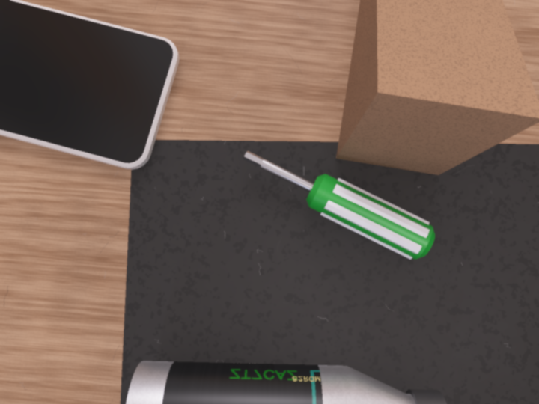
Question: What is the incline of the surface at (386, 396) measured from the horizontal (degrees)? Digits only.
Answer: 57

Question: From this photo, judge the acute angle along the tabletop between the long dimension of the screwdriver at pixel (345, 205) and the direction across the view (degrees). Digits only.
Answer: 27

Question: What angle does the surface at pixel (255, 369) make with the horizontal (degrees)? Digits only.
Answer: 75

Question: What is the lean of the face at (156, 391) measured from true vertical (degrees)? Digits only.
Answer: 50

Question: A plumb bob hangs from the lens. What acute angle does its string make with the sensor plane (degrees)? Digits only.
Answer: 83

